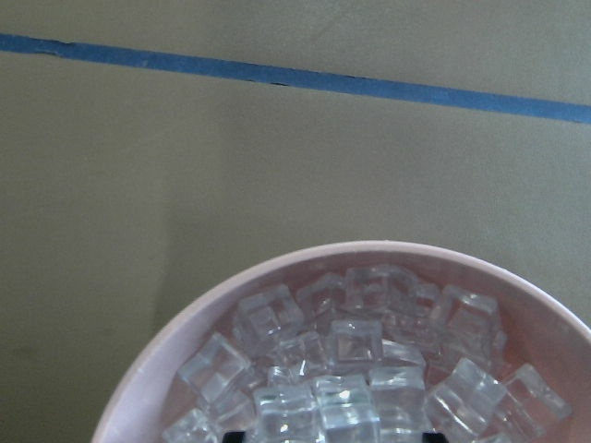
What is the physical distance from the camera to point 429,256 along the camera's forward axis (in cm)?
14.3

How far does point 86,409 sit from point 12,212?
0.119 m

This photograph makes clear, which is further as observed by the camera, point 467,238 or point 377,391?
point 467,238

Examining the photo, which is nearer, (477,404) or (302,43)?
(477,404)

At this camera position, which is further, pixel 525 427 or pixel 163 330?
pixel 525 427

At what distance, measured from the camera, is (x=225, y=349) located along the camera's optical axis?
19.5cm

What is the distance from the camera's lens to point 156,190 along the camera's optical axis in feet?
0.795

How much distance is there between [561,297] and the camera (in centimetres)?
24.2

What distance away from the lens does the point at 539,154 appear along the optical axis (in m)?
0.244

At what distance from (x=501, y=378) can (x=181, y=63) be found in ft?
0.754

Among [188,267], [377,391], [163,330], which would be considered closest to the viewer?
[163,330]

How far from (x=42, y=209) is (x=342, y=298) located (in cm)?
17.6

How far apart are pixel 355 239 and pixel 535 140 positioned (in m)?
0.118

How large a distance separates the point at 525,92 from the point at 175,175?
20.6cm

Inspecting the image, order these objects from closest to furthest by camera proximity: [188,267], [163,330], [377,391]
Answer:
[163,330] < [377,391] < [188,267]

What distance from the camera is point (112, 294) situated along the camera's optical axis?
0.241 m

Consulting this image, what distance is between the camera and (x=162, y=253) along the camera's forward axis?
24.2 centimetres

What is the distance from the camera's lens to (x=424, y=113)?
244 mm

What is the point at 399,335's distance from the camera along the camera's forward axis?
0.192 metres

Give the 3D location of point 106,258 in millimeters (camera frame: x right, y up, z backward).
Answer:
(-107, -22, -241)

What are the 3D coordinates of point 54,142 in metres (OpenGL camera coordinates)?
(-0.138, 0.044, -0.243)

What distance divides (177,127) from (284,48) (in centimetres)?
7.6

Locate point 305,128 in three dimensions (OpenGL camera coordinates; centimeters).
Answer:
(0.5, 5.2, -24.3)
